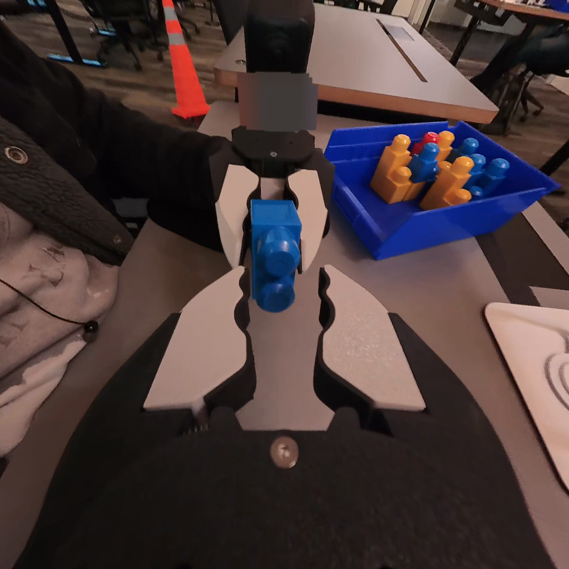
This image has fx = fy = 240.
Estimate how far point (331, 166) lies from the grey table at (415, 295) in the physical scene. 0.234 m
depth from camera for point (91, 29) 2.942 m
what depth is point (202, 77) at 2.592 m
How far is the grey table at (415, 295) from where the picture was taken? 0.344 m
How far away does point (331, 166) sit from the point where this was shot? 0.207 m
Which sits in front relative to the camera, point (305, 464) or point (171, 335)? point (305, 464)
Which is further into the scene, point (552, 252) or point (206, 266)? point (552, 252)
